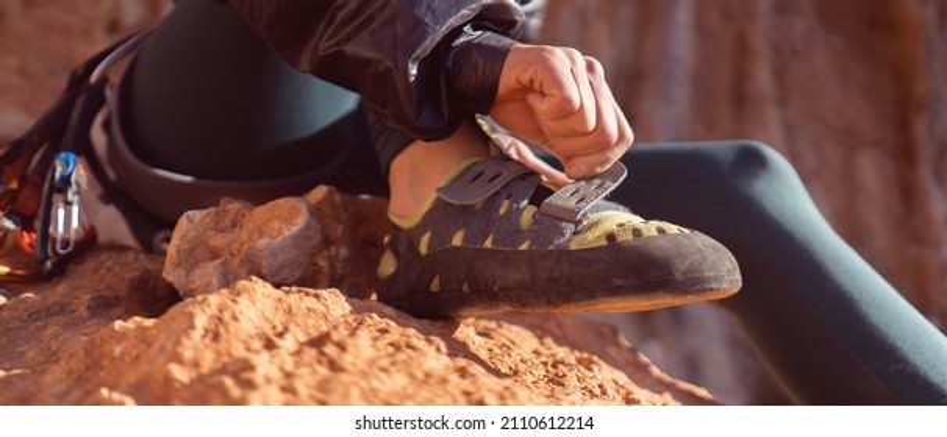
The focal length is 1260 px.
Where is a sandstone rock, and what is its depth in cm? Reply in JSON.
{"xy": [275, 244], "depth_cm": 90.1}
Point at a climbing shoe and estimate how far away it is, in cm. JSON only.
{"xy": [543, 250], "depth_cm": 80.6}
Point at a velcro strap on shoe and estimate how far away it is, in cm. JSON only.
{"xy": [482, 180], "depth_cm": 85.9}
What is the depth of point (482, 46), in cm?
82.5
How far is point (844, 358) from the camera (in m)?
0.902
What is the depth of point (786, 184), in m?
0.990
